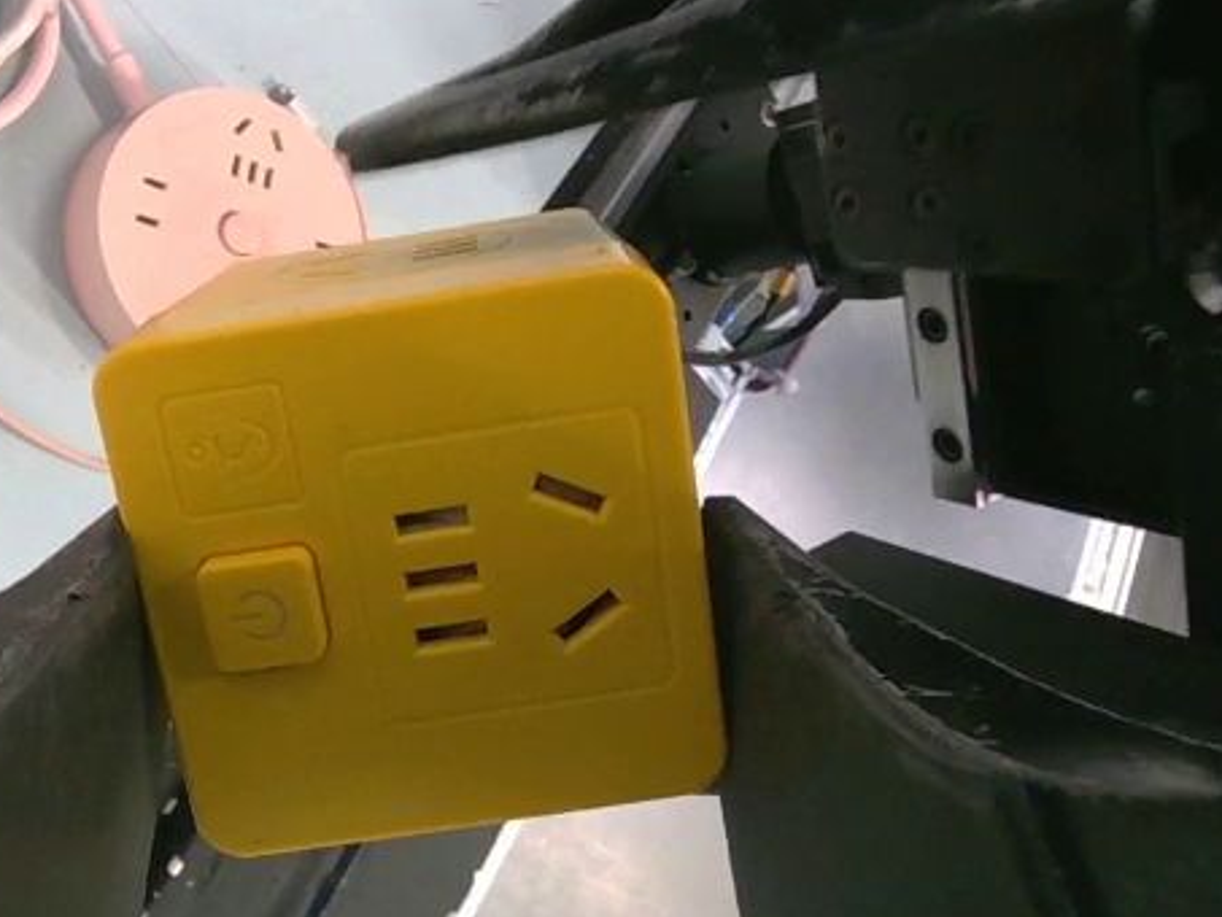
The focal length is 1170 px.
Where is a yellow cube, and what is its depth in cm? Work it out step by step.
Position in the image: (395, 411)
Edges: (142, 574), (694, 491)
Size in pixels = sqrt((694 - 142)^2 + (574 - 491)^2) = 558 px
Physical size: about 5.6 cm
Distance from the camera = focal length * physical size / size in pixels = 1170 * 5.6 / 558 = 11.7 cm
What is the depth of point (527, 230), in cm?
14.7
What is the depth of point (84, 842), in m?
0.10
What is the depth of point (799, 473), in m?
0.63
